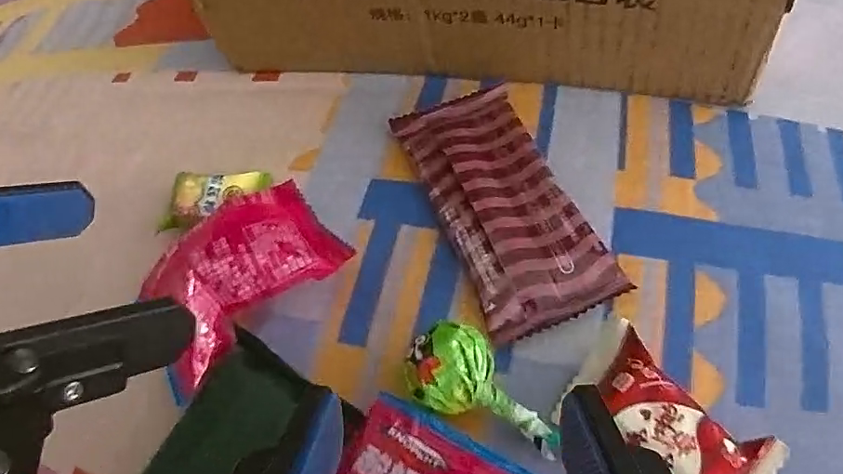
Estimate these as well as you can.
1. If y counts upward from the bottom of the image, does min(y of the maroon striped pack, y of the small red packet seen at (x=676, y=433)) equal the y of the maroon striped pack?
No.
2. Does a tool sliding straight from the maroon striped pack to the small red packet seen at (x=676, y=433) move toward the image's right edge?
Yes.
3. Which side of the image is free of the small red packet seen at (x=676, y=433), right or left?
Left.
